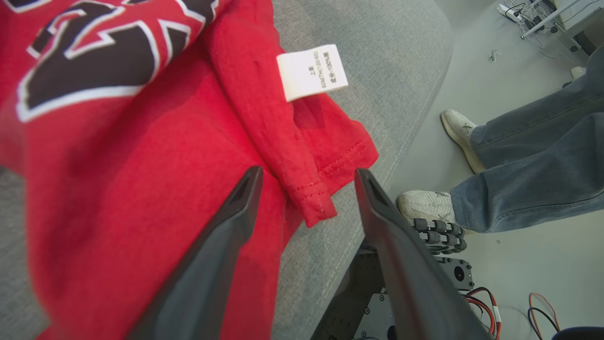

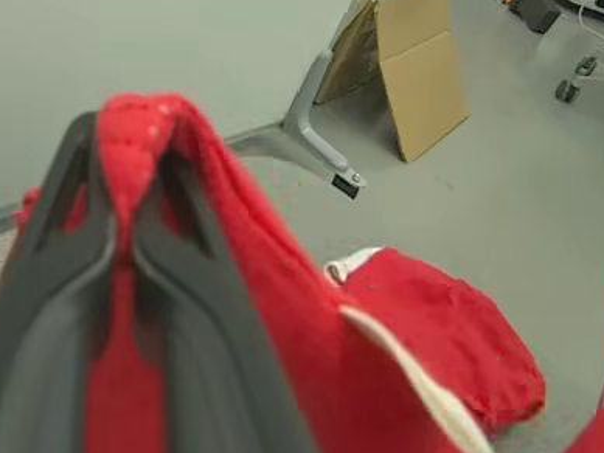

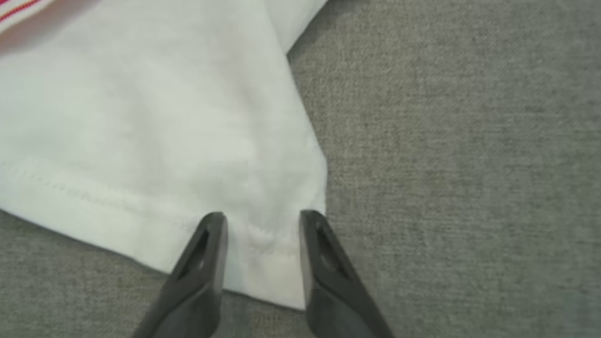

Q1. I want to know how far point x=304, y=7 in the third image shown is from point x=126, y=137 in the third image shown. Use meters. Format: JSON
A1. {"answer_m": 0.065}

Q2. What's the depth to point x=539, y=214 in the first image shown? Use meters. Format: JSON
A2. {"answer_m": 0.696}

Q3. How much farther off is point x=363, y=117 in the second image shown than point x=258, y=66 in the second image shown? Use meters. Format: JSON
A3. {"answer_m": 0.463}

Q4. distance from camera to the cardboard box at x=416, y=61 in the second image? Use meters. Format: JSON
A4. {"answer_m": 1.712}

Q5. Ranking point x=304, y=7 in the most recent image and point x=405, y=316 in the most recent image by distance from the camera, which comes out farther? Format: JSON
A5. {"answer": "point x=304, y=7 in the most recent image"}

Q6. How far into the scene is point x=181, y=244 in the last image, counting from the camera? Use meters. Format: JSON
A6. {"answer_m": 0.104}

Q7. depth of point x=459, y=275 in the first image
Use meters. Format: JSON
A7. {"answer_m": 0.452}

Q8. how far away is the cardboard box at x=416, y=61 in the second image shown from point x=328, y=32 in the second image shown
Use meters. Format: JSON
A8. {"answer_m": 0.481}

